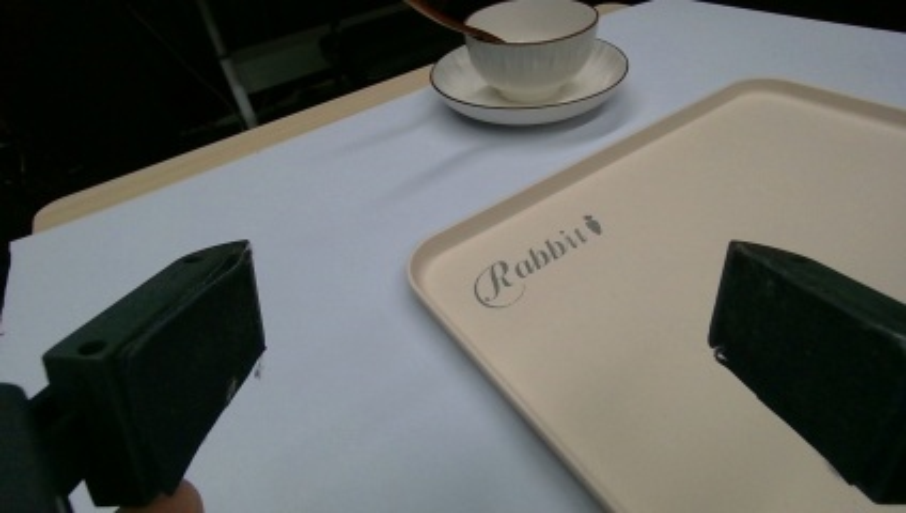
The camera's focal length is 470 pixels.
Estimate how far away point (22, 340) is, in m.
0.278
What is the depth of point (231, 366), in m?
0.081
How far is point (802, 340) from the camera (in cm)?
7.4
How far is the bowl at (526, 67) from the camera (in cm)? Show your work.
Actual size ~ 10.1 cm
Opposite edges: (469, 51), (590, 51)
Apparent size = 590 - 469 = 121 px
Distance = focal length * actual size / apparent size = 470 * 10.1 / 121 = 39.2 cm
